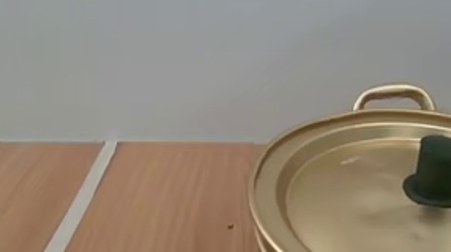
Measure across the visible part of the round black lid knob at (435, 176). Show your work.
Actual size ≈ 3.1 cm
Endpoints: (431, 205), (443, 136)
Size in pixels = √((443 - 431)² + (205 - 136)²) = 70 px
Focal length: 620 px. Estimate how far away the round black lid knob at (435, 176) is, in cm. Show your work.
Distance = focal length · actual size / size in pixels = 620 · 3.1 / 70 = 27.5 cm
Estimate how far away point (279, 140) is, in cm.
30.7
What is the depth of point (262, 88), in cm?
46.9
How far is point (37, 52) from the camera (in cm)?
45.1
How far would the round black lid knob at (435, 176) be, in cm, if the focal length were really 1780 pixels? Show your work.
Distance = focal length · actual size / size in pixels = 1780 · 3.1 / 70 = 78.8 cm
